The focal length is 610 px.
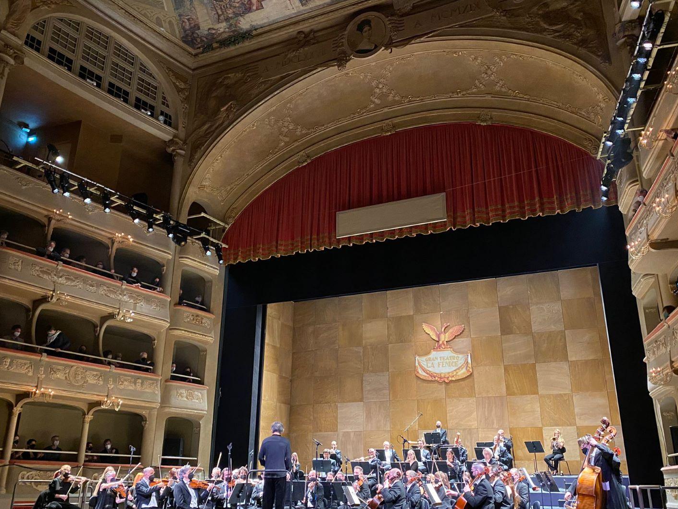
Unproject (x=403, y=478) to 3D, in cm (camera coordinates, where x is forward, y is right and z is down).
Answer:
(876, 93, 323)

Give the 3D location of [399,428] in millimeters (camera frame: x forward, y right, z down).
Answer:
(19091, 1888, 5464)

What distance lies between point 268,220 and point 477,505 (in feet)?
39.6

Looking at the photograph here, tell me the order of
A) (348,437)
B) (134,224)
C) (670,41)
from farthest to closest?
1. (348,437)
2. (134,224)
3. (670,41)

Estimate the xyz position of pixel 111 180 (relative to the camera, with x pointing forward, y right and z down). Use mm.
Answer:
(17178, -6421, -2079)

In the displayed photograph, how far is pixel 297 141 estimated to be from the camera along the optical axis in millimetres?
18269

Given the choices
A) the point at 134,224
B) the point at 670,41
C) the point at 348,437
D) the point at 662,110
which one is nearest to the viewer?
the point at 662,110

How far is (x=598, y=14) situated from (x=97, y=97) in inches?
476

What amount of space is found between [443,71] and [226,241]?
796 cm

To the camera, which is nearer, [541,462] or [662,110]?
[662,110]

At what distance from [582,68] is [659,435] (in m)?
7.77

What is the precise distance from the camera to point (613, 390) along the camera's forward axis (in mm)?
16849

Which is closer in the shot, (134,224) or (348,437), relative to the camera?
(134,224)

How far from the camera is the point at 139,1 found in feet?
52.4

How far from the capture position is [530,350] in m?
18.2

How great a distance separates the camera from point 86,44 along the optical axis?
15870 mm

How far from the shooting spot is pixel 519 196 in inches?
573

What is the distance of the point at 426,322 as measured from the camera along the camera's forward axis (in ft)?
64.9

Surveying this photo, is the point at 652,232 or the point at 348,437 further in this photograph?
the point at 348,437

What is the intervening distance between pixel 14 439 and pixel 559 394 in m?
14.2

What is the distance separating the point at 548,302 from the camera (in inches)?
726

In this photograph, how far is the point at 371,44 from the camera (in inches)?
609

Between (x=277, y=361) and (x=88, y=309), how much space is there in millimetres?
7436
